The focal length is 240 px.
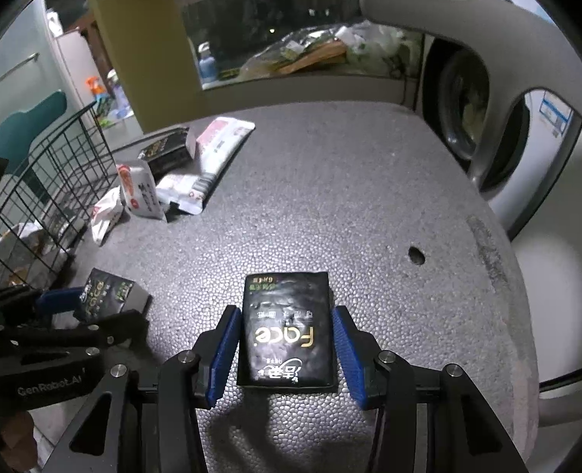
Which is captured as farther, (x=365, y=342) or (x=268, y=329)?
(x=268, y=329)

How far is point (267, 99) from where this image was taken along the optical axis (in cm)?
73.7

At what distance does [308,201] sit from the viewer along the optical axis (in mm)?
187

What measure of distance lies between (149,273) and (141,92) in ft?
1.530

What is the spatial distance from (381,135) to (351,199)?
0.379ft

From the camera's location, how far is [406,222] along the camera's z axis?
16.6 centimetres

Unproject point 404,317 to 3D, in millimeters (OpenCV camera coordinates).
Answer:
(69, 47, 125)

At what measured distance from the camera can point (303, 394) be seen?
10.6 cm

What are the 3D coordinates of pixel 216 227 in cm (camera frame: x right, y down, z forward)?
(-5.8, -0.7, 18.1)

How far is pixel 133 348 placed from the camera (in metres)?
0.125

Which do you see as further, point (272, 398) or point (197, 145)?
point (197, 145)

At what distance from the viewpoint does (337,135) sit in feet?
0.796

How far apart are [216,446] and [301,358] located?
0.077m

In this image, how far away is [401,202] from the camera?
0.178 meters

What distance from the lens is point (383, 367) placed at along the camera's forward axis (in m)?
0.068

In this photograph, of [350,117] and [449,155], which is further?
[350,117]

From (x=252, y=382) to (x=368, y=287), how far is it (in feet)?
0.289
